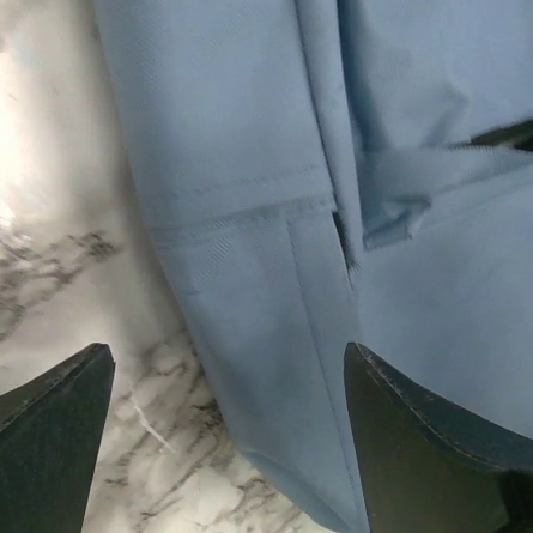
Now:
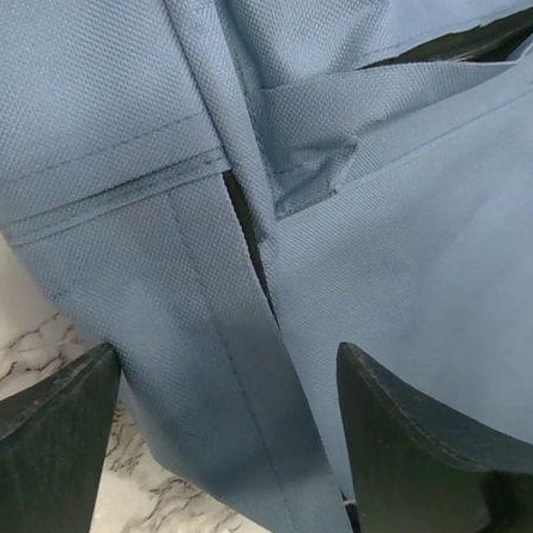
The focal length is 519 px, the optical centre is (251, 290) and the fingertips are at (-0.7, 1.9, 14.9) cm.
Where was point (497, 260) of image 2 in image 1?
[514, 310]
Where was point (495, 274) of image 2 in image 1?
[511, 321]
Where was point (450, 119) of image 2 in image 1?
[492, 191]
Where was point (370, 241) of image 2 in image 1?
[427, 280]
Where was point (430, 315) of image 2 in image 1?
[462, 347]
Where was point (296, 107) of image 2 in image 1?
[392, 168]
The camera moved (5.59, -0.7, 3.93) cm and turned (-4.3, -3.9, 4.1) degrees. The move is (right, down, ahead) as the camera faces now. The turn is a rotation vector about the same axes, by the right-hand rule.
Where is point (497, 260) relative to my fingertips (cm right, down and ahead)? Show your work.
Match in image 1: (514, 310)
Lens distortion: small
Without the rotation = (514, 310) rotated by (4.3, 3.9, -4.1) degrees = (560, 250)
Shift in x = 560 - 497 = 63 px
Pixels from centre = 560 - 251 = 309 px
Depth = (focal length × move right - pixels from centre × move ahead) / shift = (519 × 5.59 - 309 × 3.93) / 63 = (2901.21 - 1214.37) / 63 = 1686.84 / 63 = 26.8 cm
Right of the camera = (x - centre x) × depth / focal length = (497 - 251) × 26.8 / 519 = 12.7 cm
Down from the camera = (y - centre y) × depth / focal length = (260 - 290) × 26.8 / 519 = -1.5 cm
Offset = (right, down, depth) - fingertips = (12.7, -1.5, 26.8) - (-0.7, 1.9, 14.9) = (13.4, -3.4, 11.9) cm
Would closing now pinch that exact spot? no
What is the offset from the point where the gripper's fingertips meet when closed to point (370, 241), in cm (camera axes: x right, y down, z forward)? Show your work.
Match in image 1: (427, 280)
Lens distortion: small
Without the rotation = (427, 280) rotated by (4.3, 3.9, -4.1) degrees = (466, 226)
Shift in x = 466 - 370 = 96 px
Pixels from centre = 466 - 251 = 215 px
Depth = (focal length × move right - pixels from centre × move ahead) / shift = (519 × 5.59 - 215 × 3.93) / 96 = (2901.21 - 844.95) / 96 = 2056.26 / 96 = 21.4 cm
Right of the camera = (x - centre x) × depth / focal length = (370 - 251) × 21.4 / 519 = 4.9 cm
Down from the camera = (y - centre y) × depth / focal length = (241 - 290) × 21.4 / 519 = -2.0 cm
Offset = (right, down, depth) - fingertips = (4.9, -2.0, 21.4) - (-0.7, 1.9, 14.9) = (5.6, -3.9, 6.5) cm
Would closing now pinch that exact spot? no
